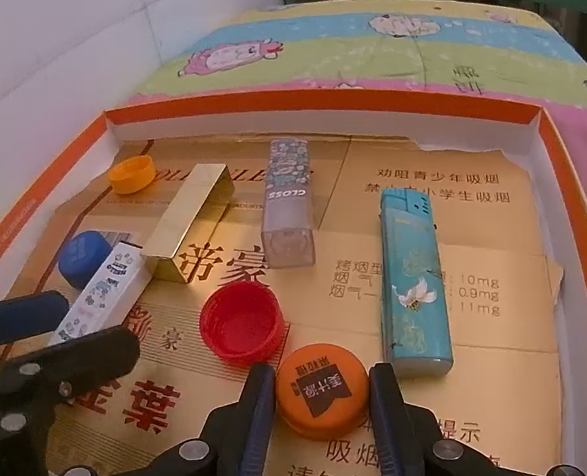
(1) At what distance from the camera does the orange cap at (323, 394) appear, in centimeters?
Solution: About 11.3 cm.
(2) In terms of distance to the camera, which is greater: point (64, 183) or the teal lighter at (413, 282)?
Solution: Point (64, 183).
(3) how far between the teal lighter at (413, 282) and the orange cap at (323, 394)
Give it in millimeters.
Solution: About 53 mm.
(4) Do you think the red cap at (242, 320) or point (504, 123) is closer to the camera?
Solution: The red cap at (242, 320).
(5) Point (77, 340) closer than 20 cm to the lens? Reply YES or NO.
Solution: YES.
